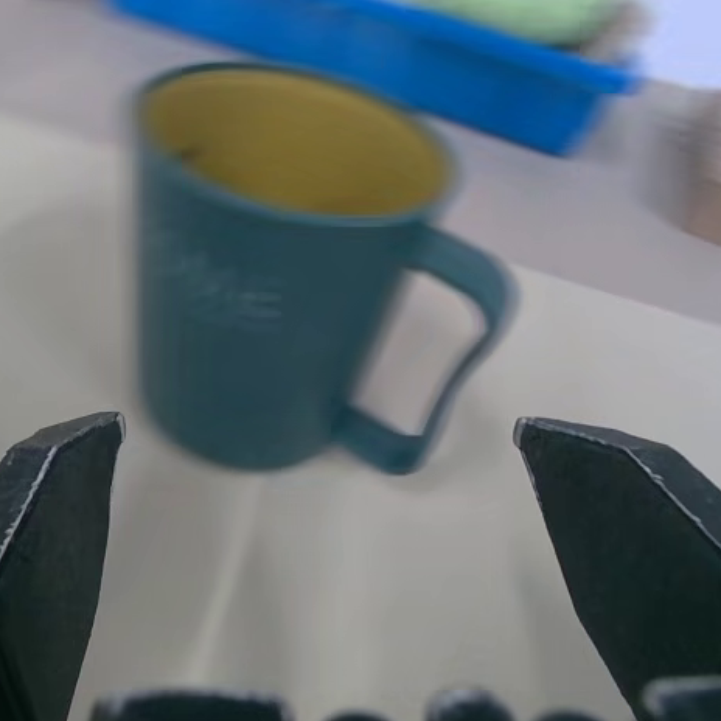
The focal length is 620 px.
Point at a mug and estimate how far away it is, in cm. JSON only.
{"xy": [264, 258], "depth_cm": 12.4}
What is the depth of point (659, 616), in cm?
7.0
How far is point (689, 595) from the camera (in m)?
0.07
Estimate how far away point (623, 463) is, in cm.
7.7
